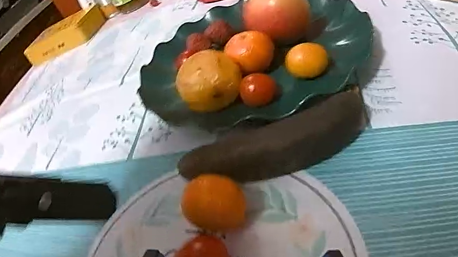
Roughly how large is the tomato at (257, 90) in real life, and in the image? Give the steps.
True span ≈ 3.1 cm
Endpoints: (239, 90), (277, 90)
Span in pixels = 277 - 239 = 38 px
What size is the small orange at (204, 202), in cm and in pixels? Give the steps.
True span ≈ 4.0 cm
Endpoints: (180, 202), (245, 202)
Span in pixels = 245 - 180 = 65 px
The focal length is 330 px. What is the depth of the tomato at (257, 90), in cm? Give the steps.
Distance = focal length × true span / span in pixels = 330 × 3.1 / 38 = 26.9 cm
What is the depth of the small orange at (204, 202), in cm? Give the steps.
Distance = focal length × true span / span in pixels = 330 × 4.0 / 65 = 20.3 cm
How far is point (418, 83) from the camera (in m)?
0.242
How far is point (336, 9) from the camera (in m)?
0.319
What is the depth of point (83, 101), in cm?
40.0
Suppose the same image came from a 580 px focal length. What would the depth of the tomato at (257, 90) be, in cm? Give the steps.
Distance = focal length × true span / span in pixels = 580 × 3.1 / 38 = 47.3 cm
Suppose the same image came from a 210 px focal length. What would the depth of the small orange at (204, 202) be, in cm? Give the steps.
Distance = focal length × true span / span in pixels = 210 × 4.0 / 65 = 12.9 cm
